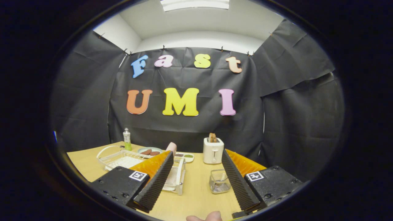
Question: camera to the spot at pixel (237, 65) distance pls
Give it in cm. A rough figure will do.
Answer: Maybe 101 cm.

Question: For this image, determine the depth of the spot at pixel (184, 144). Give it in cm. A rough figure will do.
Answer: Roughly 87 cm from the viewpoint.

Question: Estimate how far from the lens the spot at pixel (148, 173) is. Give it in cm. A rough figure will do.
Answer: That's 7 cm.

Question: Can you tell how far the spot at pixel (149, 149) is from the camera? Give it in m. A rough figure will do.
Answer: It's roughly 0.69 m from the lens.

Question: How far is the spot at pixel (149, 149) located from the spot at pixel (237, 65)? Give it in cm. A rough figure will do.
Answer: My estimate is 138 cm.

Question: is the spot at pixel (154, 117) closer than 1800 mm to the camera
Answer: yes

